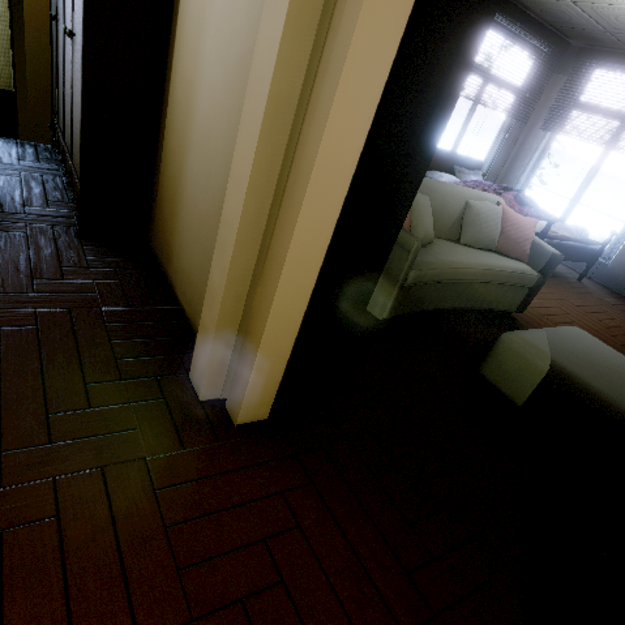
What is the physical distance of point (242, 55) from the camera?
1.67m

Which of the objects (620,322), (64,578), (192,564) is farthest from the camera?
(620,322)

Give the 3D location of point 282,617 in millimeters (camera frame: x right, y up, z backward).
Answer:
(-88, -888, -1165)

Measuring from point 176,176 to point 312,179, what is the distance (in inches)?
54.9

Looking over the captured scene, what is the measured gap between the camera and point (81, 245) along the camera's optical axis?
2.62m

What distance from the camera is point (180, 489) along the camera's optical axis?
1408 mm

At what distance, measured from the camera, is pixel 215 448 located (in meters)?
1.61

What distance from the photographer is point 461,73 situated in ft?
4.63

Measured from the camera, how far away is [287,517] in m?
1.45

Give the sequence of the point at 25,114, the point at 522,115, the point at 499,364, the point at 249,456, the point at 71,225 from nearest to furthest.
the point at 249,456 → the point at 499,364 → the point at 71,225 → the point at 25,114 → the point at 522,115

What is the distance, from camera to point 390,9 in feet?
3.61

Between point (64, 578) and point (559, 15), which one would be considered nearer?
point (64, 578)

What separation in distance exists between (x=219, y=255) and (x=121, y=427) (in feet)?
2.48

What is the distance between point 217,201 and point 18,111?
10.5 ft

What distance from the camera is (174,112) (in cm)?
236

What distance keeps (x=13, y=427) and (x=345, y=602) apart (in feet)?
4.14

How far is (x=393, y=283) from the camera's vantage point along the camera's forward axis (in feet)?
9.05

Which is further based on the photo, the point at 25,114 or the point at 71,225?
the point at 25,114

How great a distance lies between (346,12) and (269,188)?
51 centimetres

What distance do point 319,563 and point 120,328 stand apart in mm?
1422

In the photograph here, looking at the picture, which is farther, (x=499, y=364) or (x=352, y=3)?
(x=499, y=364)

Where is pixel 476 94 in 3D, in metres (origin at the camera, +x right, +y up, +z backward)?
(2.28, 3.02, -6.06)

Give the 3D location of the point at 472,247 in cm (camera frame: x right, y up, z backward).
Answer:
(139, 56, -370)
